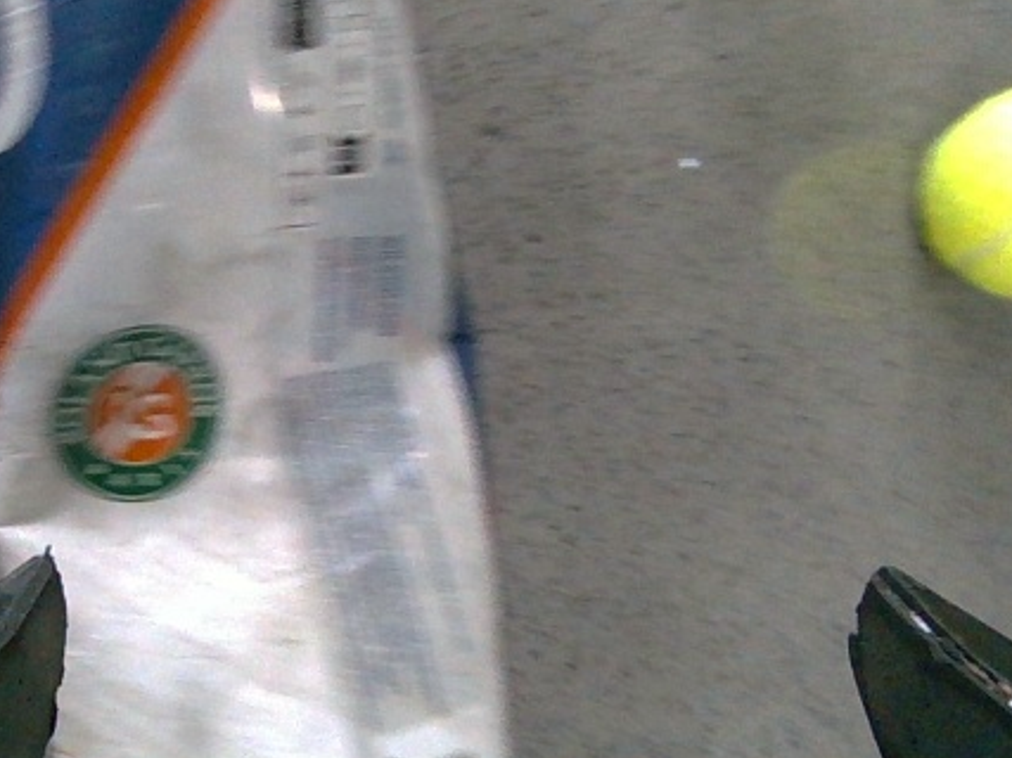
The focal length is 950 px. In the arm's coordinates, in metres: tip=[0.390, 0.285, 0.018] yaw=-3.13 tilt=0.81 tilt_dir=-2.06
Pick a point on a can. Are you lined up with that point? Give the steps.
Can: at (228, 394)
Where the gripper would land if lowered straight down: (252, 568)
Error right in the image ≈ -0.006 m
Error up in the image ≈ 0.027 m
Image right, in the arm's axes = (cos(yaw), sin(yaw)) = (cos(-3.13), sin(-3.13)) = (-1.000, -0.012)
Image up, in the arm's axes = (-sin(yaw), cos(yaw)) = (0.012, -1.000)
Move = error right × image right + error up × image up = -0.006 × (-1.000, -0.012) + 0.027 × (0.012, -1.000) = (0.006, -0.027) m
Goal = tip + move = (0.390, 0.285) + (0.006, -0.027) = (0.396, 0.258) m
Distance to move = √(0.006² + (-0.027)²) = 0.028 m
Lined up (within 0.02 m)? 0.028 ≥ 0.02, so no
